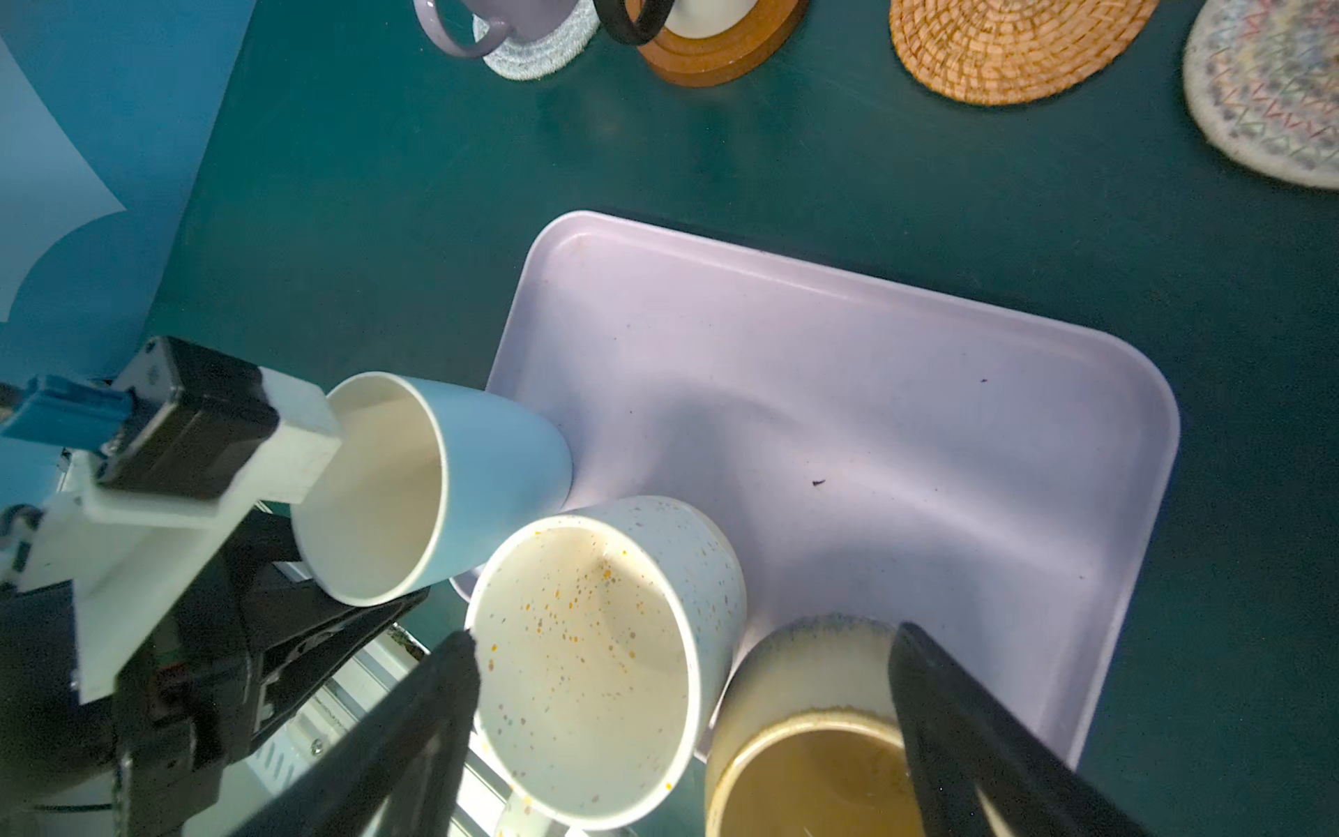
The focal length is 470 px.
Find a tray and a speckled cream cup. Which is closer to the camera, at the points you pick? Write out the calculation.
Tray: at (923, 448), depth ≈ 21.0 cm
Speckled cream cup: at (607, 605), depth ≈ 23.6 cm
Depths: 21.0 < 23.6
Closer: tray
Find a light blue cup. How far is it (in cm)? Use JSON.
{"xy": [448, 466], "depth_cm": 17.4}
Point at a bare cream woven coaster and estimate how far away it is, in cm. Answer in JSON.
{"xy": [983, 50], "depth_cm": 21.9}
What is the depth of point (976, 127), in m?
0.220
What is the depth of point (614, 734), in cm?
18.2
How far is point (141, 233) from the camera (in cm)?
43.3
